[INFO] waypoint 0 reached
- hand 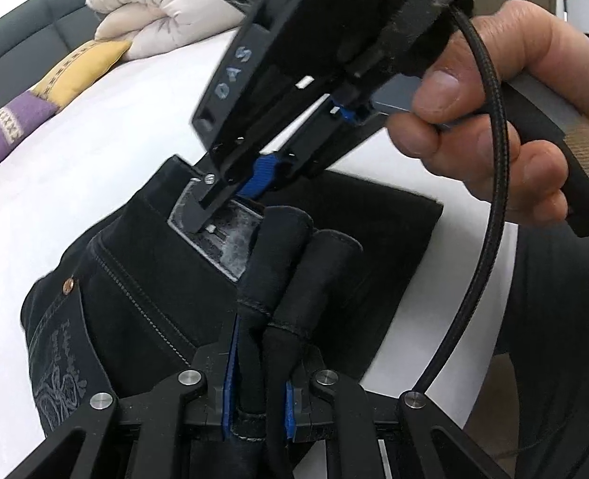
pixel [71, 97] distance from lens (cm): 83.9
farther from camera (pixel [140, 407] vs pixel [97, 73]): pixel [97, 73]
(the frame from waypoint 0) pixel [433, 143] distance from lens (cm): 10.2
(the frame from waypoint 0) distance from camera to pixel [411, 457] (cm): 5.3
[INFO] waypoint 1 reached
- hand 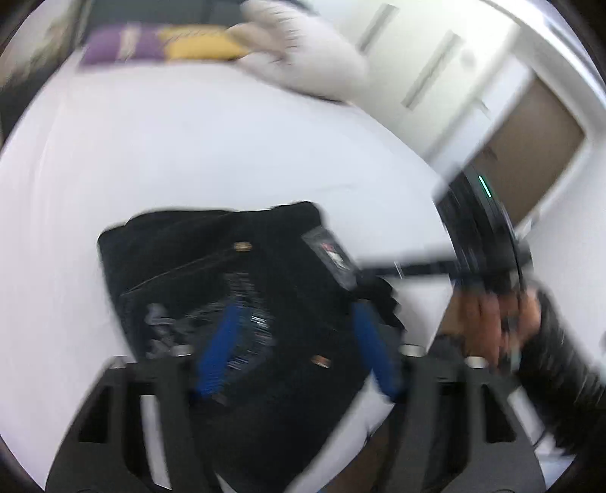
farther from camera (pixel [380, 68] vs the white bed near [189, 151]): pixel [380, 68]
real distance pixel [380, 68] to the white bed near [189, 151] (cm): 263.2
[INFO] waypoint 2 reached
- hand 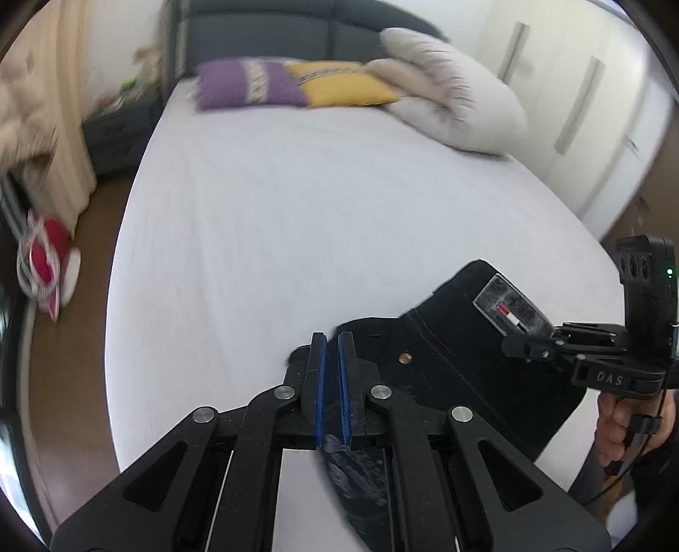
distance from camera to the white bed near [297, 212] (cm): 40.6
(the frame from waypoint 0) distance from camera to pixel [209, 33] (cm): 85.1
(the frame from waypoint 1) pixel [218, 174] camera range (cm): 35.0
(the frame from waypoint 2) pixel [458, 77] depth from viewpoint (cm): 71.0
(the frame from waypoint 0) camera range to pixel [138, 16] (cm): 81.7
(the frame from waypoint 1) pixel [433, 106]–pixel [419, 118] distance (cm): 23.7
